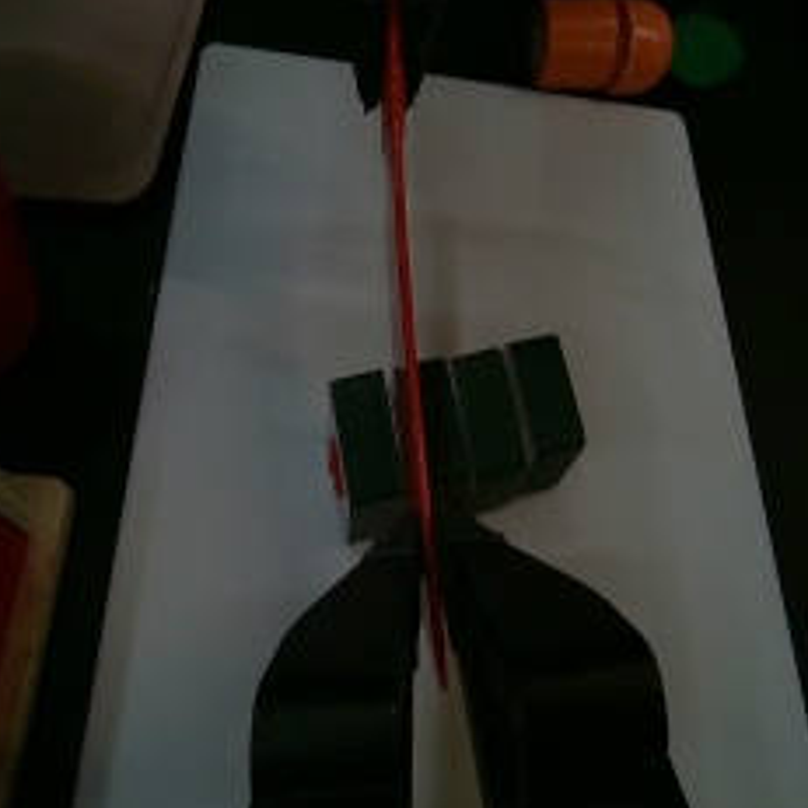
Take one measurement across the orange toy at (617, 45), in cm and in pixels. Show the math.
Physical size ~ 6.4 cm
Opposite edges: (539, 40), (671, 49)
Size in pixels = sqrt((671 - 539)**2 + (49 - 40)**2) = 132 px
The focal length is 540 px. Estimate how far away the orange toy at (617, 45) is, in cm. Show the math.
Depth = focal length * physical size / size in pixels = 540 * 6.4 / 132 = 26.2 cm
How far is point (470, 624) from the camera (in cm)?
10.0
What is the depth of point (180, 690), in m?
0.16
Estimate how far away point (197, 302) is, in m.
0.21
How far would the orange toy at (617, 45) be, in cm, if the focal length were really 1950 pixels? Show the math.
Depth = focal length * physical size / size in pixels = 1950 * 6.4 / 132 = 94.5 cm
